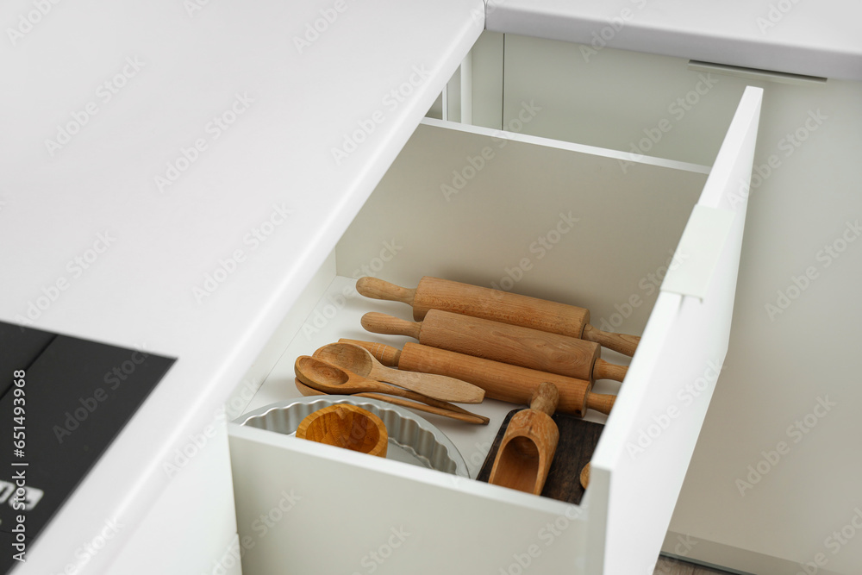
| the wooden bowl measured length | 0.1m. |
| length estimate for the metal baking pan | 0.3m. |
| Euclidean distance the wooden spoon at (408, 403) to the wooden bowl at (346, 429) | 0.1m. |
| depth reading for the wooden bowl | 1.6m. |
